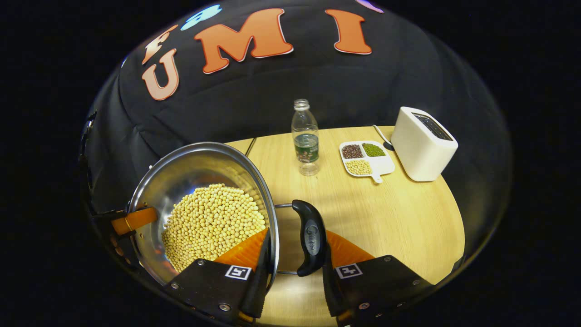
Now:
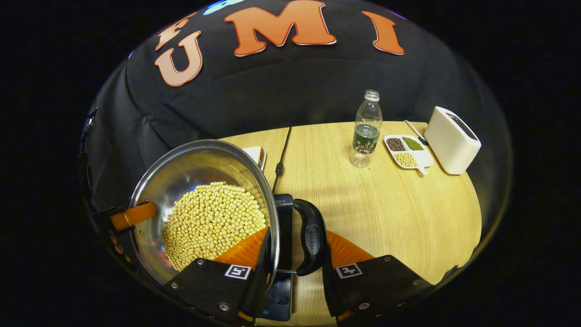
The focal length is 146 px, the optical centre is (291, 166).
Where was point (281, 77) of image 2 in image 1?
[244, 91]
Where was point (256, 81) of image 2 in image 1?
[224, 96]
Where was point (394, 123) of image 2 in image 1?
[360, 128]
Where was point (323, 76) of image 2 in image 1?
[283, 86]
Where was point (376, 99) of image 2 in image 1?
[306, 107]
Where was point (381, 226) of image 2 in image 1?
hidden
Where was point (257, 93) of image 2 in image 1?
[225, 107]
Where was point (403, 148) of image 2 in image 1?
[360, 155]
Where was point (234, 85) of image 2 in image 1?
[207, 99]
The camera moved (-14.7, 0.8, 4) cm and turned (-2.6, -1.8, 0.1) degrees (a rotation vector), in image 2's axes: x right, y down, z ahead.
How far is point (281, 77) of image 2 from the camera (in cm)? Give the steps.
Match in image 1: (244, 91)
Lens distortion: too large to triangulate
Depth ≈ 48.9 cm
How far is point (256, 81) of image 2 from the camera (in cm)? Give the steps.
Match in image 1: (224, 96)
Lens distortion: too large to triangulate
Depth ≈ 49.9 cm
